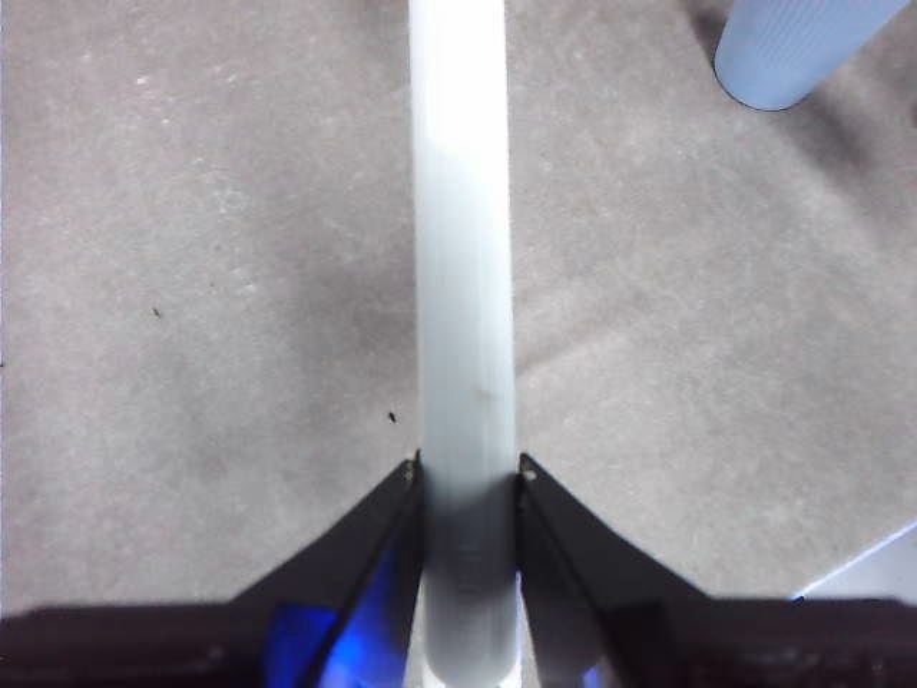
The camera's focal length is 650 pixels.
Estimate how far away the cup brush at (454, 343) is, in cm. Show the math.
True size ≈ 1.7 cm
Edges: (418, 345), (514, 342)
Size in the image = √((514 - 418)² + (345 - 342)²) = 96 px
Distance = focal length × true size / size in the image = 650 × 1.7 / 96 = 11.5 cm
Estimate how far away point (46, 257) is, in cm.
32.6
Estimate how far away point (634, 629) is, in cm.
6.6
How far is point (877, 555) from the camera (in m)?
0.302
